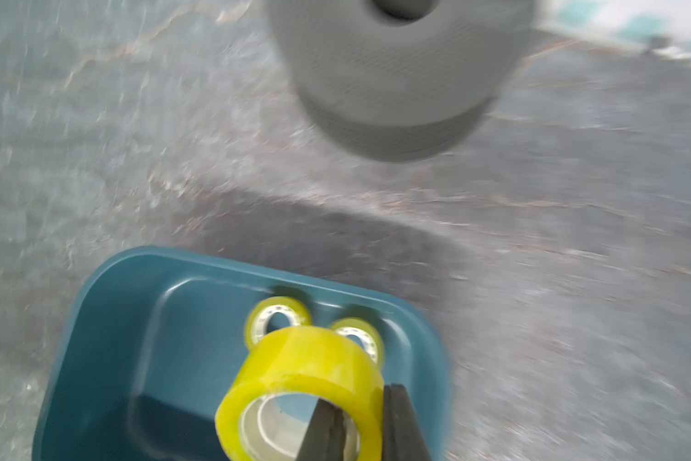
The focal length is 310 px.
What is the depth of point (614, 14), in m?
0.290
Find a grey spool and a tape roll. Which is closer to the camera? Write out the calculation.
Grey spool: pixel (402, 49), depth ~ 21.4 cm
Tape roll: pixel (304, 360), depth ~ 8.2 cm
Depths: 8.2 < 21.4
Answer: tape roll
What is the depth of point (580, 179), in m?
0.264
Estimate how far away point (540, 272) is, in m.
0.254
